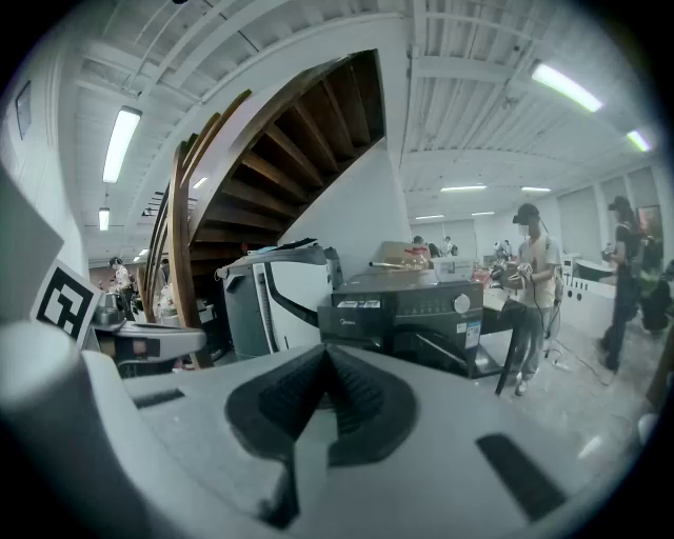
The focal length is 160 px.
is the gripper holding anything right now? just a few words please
no, nothing visible
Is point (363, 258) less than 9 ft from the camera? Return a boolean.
True
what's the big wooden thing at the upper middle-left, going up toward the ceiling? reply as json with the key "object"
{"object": "staircase"}
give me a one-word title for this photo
workshop
